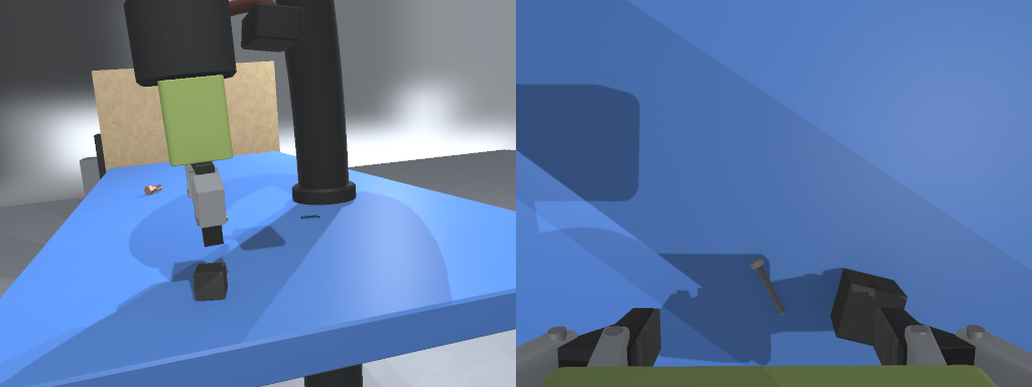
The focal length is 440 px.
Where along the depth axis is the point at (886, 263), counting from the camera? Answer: Approximately 7.0 inches
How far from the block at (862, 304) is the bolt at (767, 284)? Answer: Approximately 1.5 inches
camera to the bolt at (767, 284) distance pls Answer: Approximately 6.9 inches
